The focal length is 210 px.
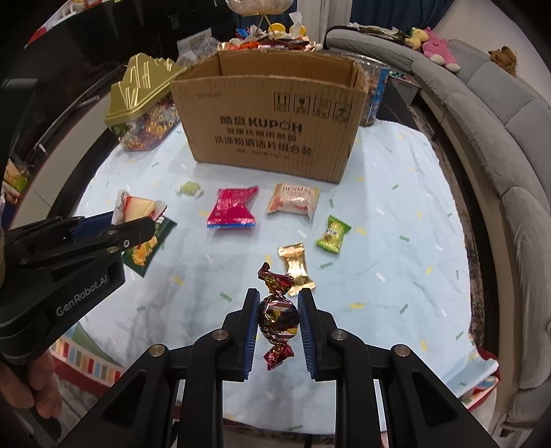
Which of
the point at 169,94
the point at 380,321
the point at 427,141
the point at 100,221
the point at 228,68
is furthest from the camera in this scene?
the point at 427,141

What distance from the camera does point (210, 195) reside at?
28.7 centimetres

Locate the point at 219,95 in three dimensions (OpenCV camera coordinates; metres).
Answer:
(-0.068, -0.162, 0.197)

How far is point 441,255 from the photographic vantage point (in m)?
0.24

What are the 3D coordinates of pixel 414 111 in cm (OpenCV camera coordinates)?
(104.7, -97.0, 117.6)

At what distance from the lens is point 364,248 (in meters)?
0.25

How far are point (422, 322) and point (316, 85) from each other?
29.0 centimetres

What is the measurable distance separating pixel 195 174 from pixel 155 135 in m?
0.16

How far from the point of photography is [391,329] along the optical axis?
0.20m

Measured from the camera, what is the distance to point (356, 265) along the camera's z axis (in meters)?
0.24

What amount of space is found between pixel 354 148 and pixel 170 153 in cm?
33.3

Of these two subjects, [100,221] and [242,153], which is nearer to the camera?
[100,221]

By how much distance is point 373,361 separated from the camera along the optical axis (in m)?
0.06

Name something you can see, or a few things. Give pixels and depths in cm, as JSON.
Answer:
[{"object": "cardboard box", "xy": [272, 117], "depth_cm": 21.6}, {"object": "foil-wrapped candy", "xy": [277, 317], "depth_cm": 10.8}]

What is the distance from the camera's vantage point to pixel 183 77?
203mm

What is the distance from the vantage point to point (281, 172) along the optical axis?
0.30 m

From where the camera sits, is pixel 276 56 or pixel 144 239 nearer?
pixel 144 239

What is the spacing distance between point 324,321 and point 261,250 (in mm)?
171
